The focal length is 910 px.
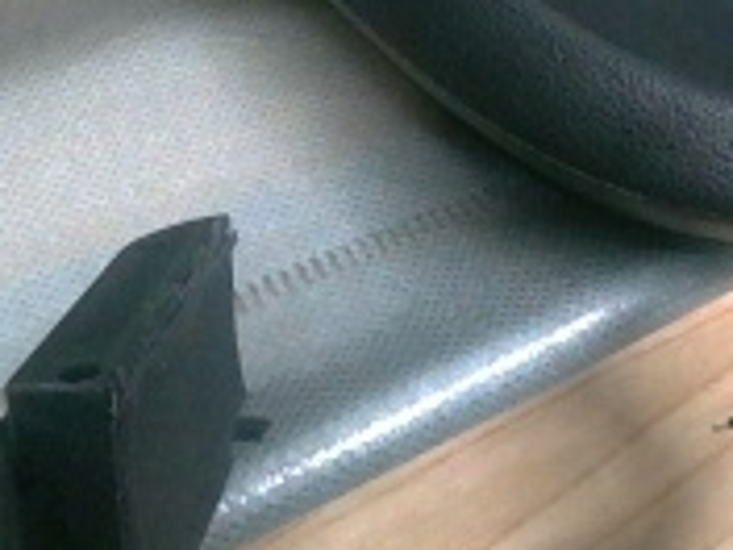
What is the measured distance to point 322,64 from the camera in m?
0.138

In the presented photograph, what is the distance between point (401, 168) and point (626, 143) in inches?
1.50

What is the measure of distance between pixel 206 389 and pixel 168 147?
56mm

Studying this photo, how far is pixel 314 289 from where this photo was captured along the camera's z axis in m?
0.117

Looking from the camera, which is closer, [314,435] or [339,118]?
[314,435]

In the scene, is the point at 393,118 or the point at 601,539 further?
the point at 393,118

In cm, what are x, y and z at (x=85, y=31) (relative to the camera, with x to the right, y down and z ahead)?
(-4.3, -3.7, 14.0)

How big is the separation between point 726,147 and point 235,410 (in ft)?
0.203

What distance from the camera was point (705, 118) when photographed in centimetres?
9.6

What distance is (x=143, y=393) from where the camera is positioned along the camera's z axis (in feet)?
0.228

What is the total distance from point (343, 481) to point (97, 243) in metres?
0.045

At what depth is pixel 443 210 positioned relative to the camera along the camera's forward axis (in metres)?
0.124

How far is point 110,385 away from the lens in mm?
65

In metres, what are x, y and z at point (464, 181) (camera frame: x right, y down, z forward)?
(0.014, -0.013, 0.126)

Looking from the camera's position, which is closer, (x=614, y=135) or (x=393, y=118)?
(x=614, y=135)

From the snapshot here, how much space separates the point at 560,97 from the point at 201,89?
2.30 inches

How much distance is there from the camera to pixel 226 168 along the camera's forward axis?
0.417 ft

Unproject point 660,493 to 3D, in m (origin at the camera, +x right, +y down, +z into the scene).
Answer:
(0.036, 0.027, 0.109)

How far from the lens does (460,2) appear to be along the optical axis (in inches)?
4.07

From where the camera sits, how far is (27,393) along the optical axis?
0.065m

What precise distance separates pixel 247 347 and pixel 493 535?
3.7 centimetres
